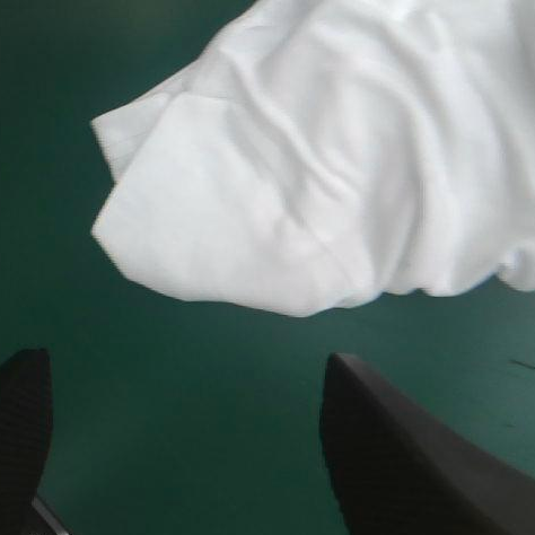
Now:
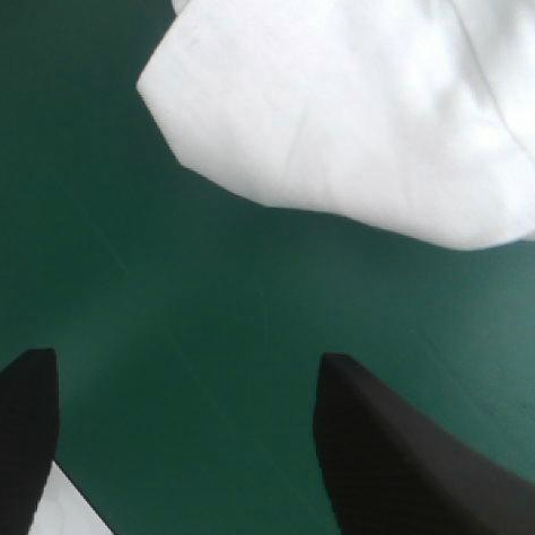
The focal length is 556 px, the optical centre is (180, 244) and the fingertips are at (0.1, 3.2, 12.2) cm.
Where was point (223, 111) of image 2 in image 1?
[147, 244]
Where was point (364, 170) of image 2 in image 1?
[236, 272]
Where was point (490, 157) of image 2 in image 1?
[307, 258]
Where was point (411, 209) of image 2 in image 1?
[266, 293]
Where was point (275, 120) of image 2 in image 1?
[179, 246]
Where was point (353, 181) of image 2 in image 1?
[231, 278]
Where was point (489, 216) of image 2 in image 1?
[311, 293]
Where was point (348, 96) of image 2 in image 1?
[221, 228]
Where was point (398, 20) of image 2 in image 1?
[246, 182]
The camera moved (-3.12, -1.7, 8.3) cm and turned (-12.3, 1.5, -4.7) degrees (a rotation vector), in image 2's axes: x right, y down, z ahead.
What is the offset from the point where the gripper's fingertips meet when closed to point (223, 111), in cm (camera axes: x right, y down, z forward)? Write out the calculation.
In image 1: (147, 244)
Lens distortion: small
With the camera's turn undone = (147, 244) rotated by (12.3, -1.5, 4.7) degrees = (136, 119)
Shift in x = 136 − 223 = -87 px
Pixels from centre = 136 − 180 = -44 px
Depth = (focal length × move right − pixels from centre × move ahead) / shift = (556 × (-3.12) − (-44) × 8.3) / (-87) = (-1734.72 − (-365.2)) / (-87) = -1369.52 / (-87) = 15.7 cm
Right of the camera = (x − centre x) × depth / focal length = (223 − 180) × 15.7 / 556 = 1.2 cm
Down from the camera = (y − centre y) × depth / focal length = (111 − 244) × 15.7 / 556 = -3.8 cm
Offset = (right, down, depth) − fingertips = (1.2, -3.8, 15.7) − (0.1, 3.2, 12.2) = (1.1, -7.0, 3.5) cm
Would closing now pinch that exact spot? no
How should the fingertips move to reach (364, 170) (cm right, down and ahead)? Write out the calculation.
In image 1: (236, 272)
Lens distortion: small
With the camera's turn undone = (236, 272) rotated by (12.3, -1.5, 4.7) degrees = (224, 156)
Shift in x = 224 − 364 = -140 px
Pixels from centre = 224 − 180 = 44 px
Depth = (focal length × move right − pixels from centre × move ahead) / shift = (556 × (-3.12) − 44 × 8.3) / (-140) = (-1734.72 − 365.2) / (-140) = -2099.92 / (-140) = 15.0 cm
Right of the camera = (x − centre x) × depth / focal length = (364 − 180) × 15.0 / 556 = 5.0 cm
Down from the camera = (y − centre y) × depth / focal length = (170 − 244) × 15.0 / 556 = -2.0 cm
Offset = (right, down, depth) − fingertips = (5.0, -2.0, 15.0) − (0.1, 3.2, 12.2) = (4.9, -5.2, 2.8) cm
Would closing now pinch that exact spot? no
